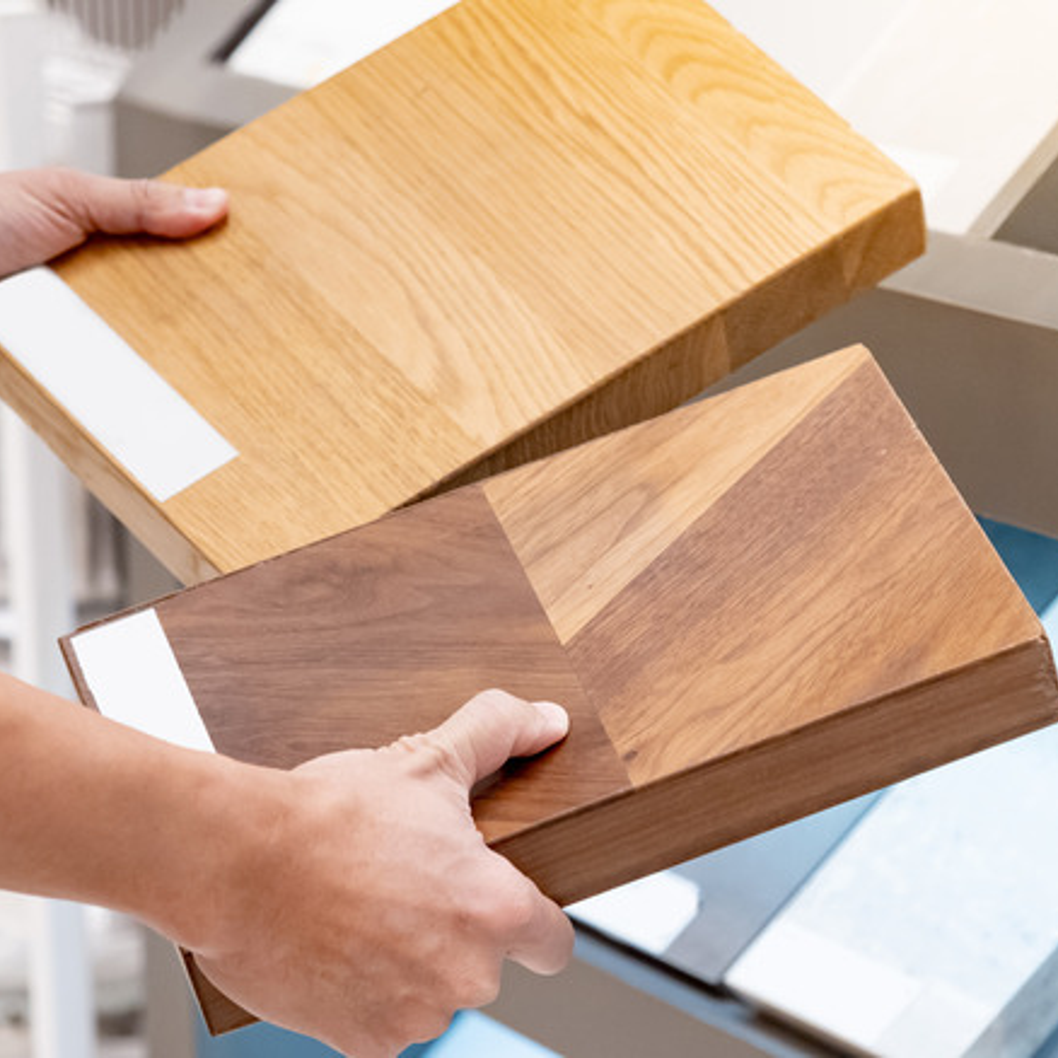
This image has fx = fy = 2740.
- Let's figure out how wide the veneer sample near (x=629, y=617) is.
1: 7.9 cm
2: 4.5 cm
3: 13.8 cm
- 3: 13.8 cm
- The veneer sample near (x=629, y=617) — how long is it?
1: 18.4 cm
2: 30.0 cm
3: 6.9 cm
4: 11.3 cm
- 2: 30.0 cm
